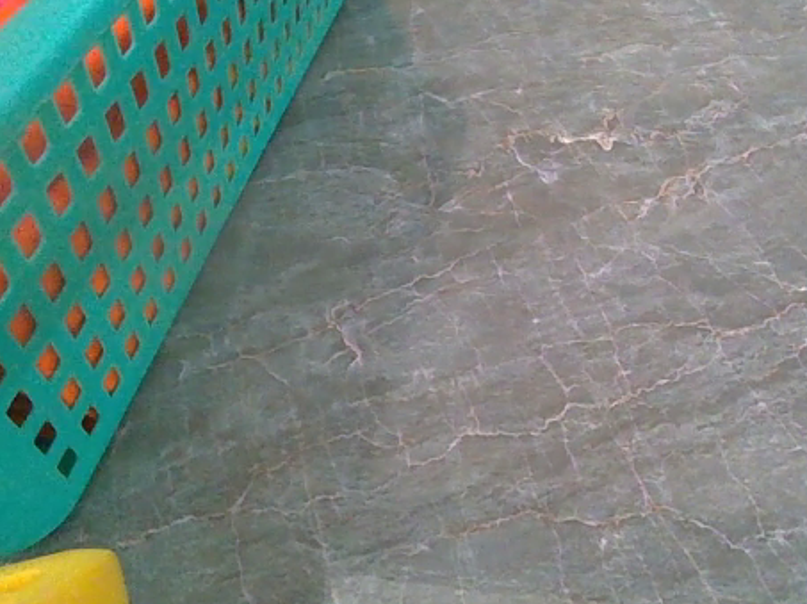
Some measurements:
For alignment with the teal basket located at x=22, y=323, how much vertical motion in the tool frame does the gripper need in cm? Positive means down.
Answer: -1.6
Along the direction of approach, how far does the teal basket lie ahead of the tips in cm?
Answer: 3.9
Does aligning the hand with the teal basket involve moving right? Return a boolean.
Answer: false
